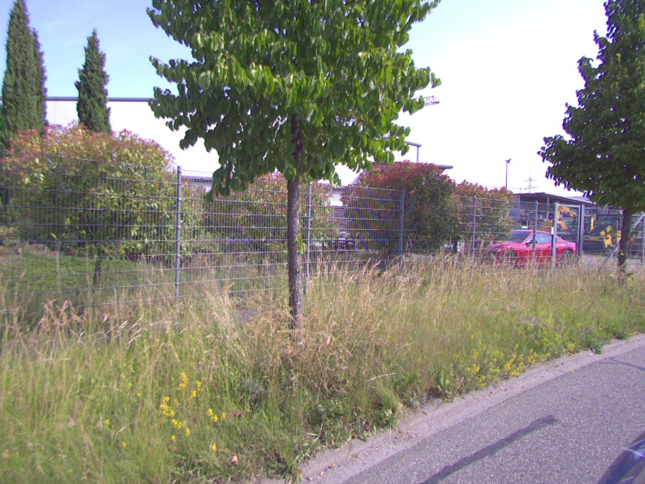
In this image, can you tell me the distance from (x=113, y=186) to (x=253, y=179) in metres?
2.55

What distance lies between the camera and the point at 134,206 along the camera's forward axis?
5.91 m

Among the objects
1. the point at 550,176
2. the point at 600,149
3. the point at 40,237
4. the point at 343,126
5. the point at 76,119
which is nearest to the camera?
the point at 343,126

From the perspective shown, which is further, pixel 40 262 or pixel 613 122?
pixel 613 122

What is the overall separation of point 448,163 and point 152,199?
29737 millimetres

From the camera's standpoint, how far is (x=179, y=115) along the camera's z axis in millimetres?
3368

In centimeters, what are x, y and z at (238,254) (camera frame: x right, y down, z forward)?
(-153, 21, 792)

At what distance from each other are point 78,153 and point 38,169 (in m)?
0.54

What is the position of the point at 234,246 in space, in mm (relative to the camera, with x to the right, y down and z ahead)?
(-1637, 81, 8124)

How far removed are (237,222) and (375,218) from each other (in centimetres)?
351

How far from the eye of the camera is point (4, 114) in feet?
41.0

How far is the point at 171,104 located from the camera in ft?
10.9

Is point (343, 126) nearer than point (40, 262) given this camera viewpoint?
Yes

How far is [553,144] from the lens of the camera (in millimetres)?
9758

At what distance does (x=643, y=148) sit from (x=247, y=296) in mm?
7483

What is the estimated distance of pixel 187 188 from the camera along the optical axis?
671 centimetres

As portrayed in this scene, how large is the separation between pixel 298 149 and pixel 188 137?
1.04 meters

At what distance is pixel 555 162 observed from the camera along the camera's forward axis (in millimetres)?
9584

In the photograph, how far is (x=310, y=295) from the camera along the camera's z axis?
26.5 ft

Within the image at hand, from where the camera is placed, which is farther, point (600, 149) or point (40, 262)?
point (600, 149)

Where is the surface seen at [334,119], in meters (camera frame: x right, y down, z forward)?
(0.10, -1.00, 3.75)

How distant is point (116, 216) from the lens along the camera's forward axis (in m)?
6.03

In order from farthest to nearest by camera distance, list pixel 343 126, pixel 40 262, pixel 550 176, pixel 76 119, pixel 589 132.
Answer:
pixel 550 176, pixel 589 132, pixel 76 119, pixel 40 262, pixel 343 126
